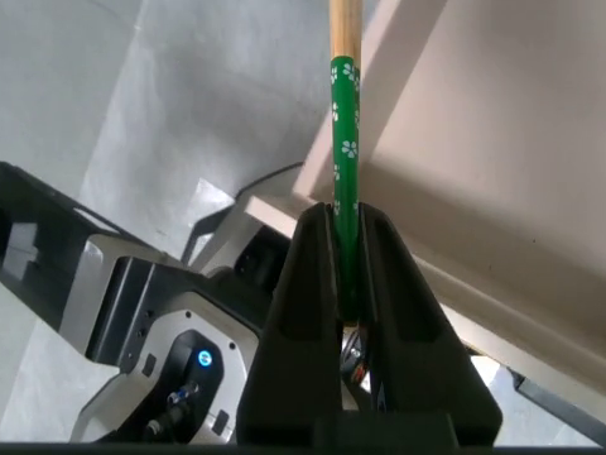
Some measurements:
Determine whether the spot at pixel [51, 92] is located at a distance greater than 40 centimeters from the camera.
yes

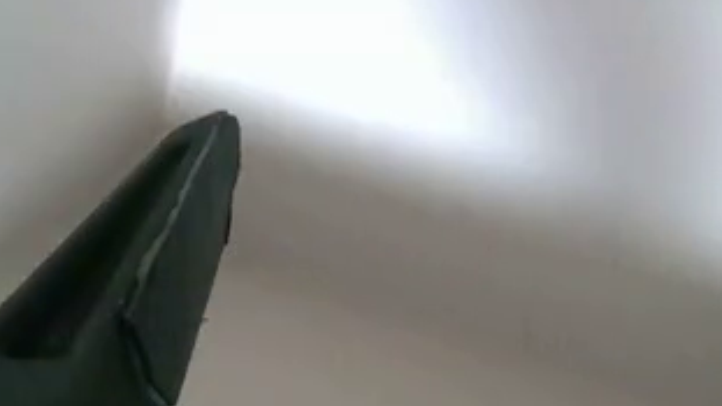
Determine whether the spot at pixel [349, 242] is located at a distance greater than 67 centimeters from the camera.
no

